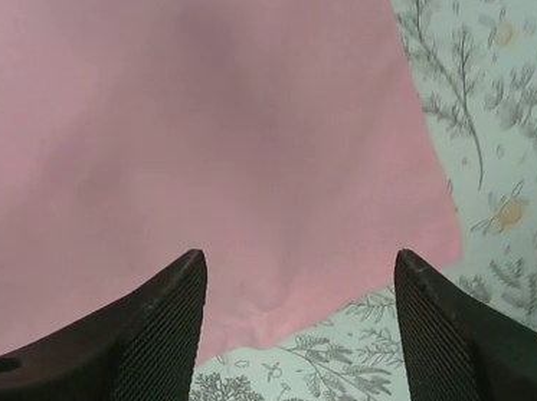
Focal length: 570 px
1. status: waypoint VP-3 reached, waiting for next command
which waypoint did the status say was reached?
VP-3
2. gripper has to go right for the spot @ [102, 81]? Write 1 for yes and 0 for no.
0
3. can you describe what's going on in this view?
a plain pink cloth is lying over a pale fabric printed with grey leafy sprigs and small yellowish fruits. two dark, ridged gripper fingers poke in from the bottom, and nothing is held between them.
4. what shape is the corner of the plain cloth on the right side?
roughly a right angle, slightly rounded
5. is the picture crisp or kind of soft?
kind of soft and a bit blurry
